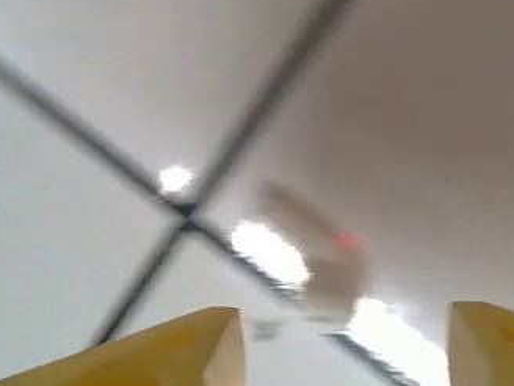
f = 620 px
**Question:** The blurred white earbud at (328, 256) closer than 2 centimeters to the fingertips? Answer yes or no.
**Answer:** no

